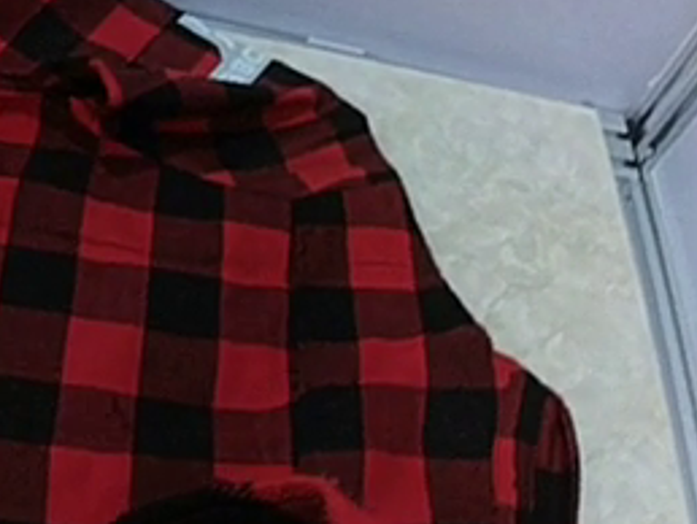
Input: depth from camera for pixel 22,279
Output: Around 47.5 cm
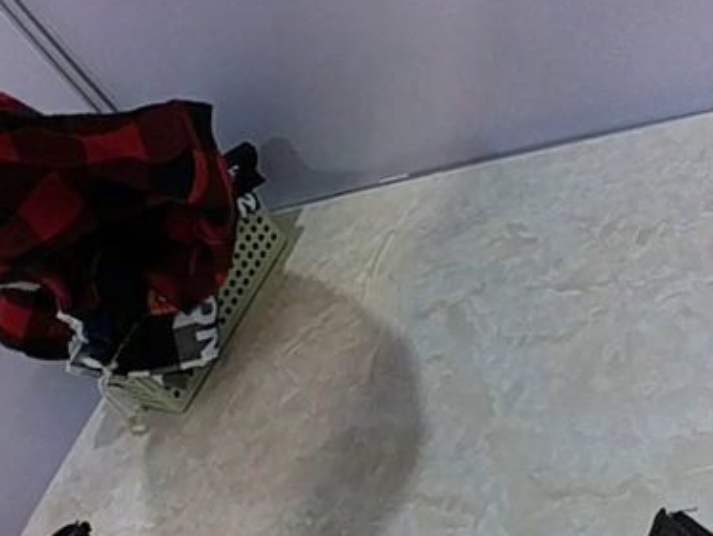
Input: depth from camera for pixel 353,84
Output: Around 71.7 cm
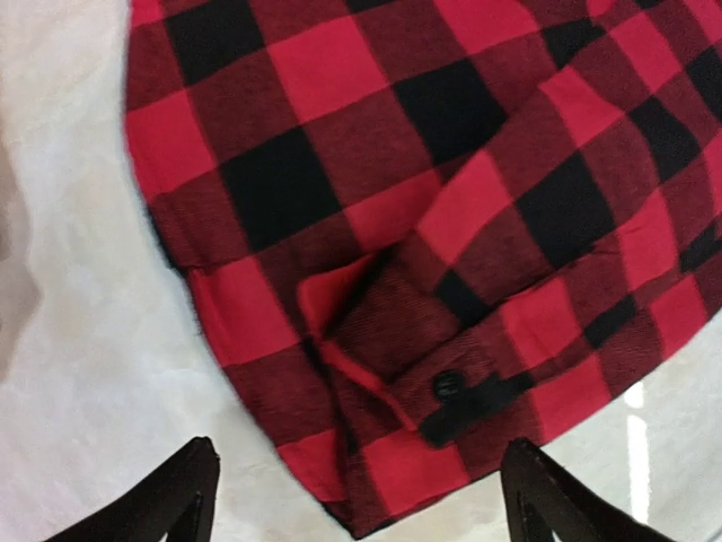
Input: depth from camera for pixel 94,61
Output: Around 14.8 cm
